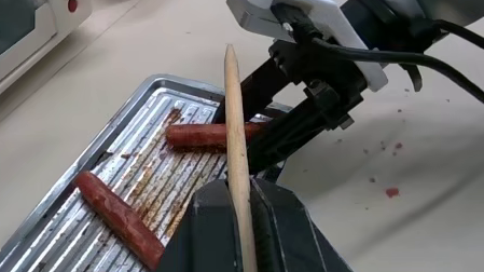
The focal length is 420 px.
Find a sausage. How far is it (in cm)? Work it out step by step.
Pixel: (125, 223)
Edge pixels: (110, 227), (130, 207)
Span in the image = sqrt((130 - 110)**2 + (227 - 207)**2) = 28 px
Real span ~ 1.7 cm
Depth = focal length * real span / span in the image = 420 * 1.7 / 28 = 25.5 cm
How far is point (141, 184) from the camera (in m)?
0.290
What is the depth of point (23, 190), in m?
0.289
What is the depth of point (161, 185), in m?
0.289
